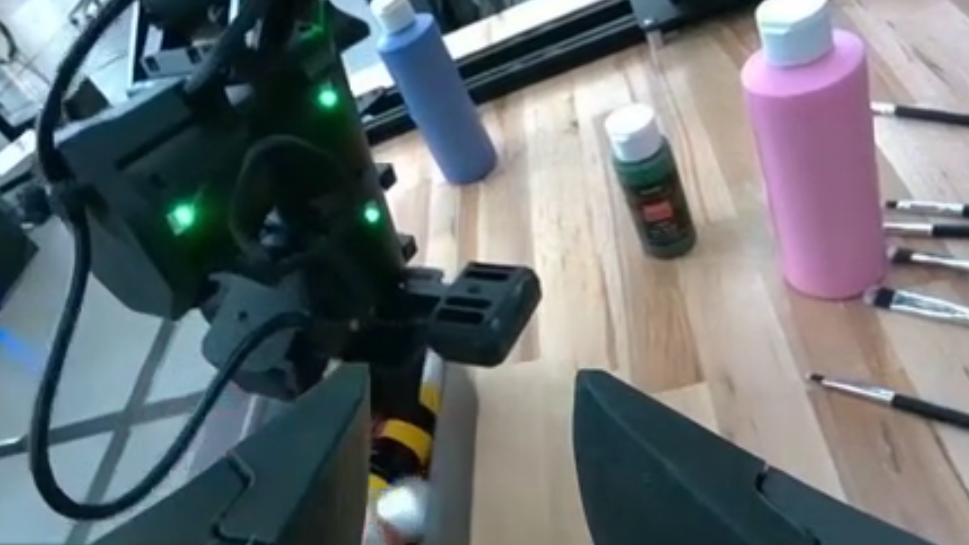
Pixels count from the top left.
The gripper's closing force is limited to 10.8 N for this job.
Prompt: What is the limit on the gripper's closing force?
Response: The closing force is limited to 10.8 N.

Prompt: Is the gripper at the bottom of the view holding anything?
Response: No, nothing

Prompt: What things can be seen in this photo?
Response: Bottles, paintbrushes, a robot arm, cables, gripper fingers, a wooden table

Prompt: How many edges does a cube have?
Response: 12 edges

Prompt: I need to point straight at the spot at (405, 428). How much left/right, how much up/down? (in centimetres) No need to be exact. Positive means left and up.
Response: (1, -14)

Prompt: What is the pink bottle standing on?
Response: A wooden tabletop

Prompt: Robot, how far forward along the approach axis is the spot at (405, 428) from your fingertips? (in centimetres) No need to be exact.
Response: 23

